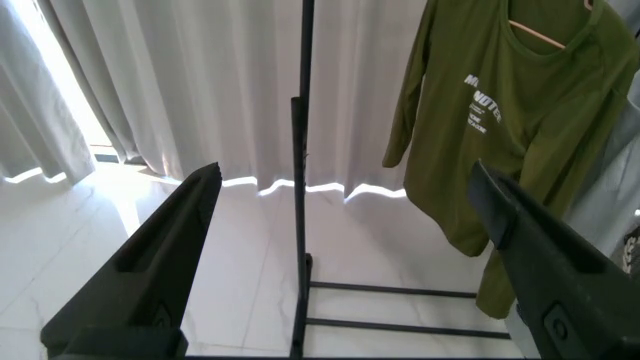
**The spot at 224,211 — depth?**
148 cm

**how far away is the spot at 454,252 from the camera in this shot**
132 cm

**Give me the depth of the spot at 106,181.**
159 cm

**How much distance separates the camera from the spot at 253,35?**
122 cm

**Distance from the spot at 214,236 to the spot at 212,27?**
82 cm

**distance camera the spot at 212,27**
120 cm

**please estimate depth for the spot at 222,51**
126 cm

